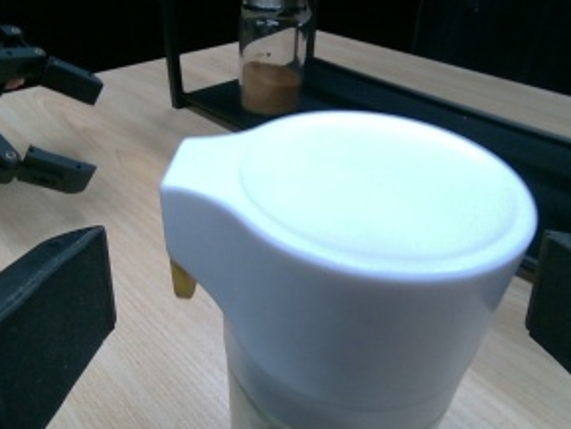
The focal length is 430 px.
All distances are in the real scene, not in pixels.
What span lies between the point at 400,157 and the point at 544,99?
1.500ft

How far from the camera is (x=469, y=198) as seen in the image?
0.07m

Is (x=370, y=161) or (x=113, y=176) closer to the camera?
(x=370, y=161)

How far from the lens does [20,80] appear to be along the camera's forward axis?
298mm

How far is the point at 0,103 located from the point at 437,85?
1.457 ft

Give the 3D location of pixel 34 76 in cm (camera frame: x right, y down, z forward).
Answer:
(-17.6, -9.7, 29.6)

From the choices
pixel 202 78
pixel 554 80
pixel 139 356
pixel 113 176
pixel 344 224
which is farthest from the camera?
pixel 554 80

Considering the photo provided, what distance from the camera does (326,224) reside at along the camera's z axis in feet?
0.22

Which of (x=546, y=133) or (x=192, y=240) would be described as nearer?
(x=192, y=240)

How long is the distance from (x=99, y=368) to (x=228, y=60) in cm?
44.1

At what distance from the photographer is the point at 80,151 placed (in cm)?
33.3

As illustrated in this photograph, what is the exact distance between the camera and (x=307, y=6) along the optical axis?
347mm

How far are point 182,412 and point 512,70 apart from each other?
7.244 ft

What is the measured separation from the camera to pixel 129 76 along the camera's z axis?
19.06 inches

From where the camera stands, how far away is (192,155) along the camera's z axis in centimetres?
8.0

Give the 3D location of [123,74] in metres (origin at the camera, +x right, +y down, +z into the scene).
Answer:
(-0.186, -0.161, 0.487)

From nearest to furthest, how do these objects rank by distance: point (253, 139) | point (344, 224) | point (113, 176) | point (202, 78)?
1. point (344, 224)
2. point (253, 139)
3. point (113, 176)
4. point (202, 78)

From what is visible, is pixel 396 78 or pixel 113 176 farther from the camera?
pixel 396 78

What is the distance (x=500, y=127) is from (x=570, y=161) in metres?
0.06

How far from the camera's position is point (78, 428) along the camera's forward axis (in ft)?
0.53

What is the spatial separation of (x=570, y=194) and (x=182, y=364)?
9.66 inches

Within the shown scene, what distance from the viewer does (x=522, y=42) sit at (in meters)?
1.88

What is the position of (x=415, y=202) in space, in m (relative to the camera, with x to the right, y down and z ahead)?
(0.022, -0.002, 0.072)
